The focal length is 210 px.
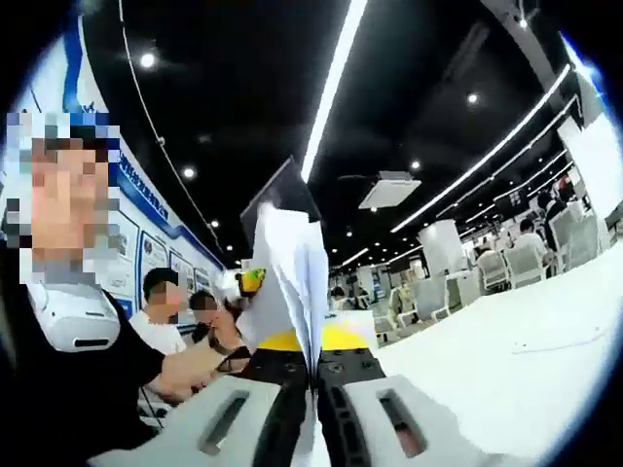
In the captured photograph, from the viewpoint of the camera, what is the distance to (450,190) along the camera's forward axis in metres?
3.89

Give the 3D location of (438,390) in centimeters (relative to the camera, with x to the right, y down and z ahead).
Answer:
(23.6, 28.8, 24.3)

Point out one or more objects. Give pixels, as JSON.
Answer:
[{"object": "white table", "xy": [506, 360]}]

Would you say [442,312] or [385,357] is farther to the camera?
[442,312]

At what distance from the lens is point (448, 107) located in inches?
75.85

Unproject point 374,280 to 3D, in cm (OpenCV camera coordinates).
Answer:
(171.7, 122.5, 537.3)

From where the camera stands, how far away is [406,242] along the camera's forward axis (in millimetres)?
5629

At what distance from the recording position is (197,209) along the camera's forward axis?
3262 millimetres

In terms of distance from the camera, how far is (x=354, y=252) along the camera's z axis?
5633mm

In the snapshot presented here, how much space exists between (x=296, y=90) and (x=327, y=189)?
6.642 ft

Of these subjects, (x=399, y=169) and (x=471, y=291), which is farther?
(x=399, y=169)

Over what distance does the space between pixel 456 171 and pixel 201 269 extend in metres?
5.69

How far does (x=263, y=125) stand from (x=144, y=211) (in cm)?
169.4

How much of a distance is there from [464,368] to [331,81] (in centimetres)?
191.6

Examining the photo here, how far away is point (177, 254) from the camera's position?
102.40 inches

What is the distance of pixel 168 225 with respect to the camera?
7.825 feet

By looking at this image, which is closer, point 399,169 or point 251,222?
point 251,222

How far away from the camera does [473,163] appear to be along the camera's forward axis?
3125 millimetres
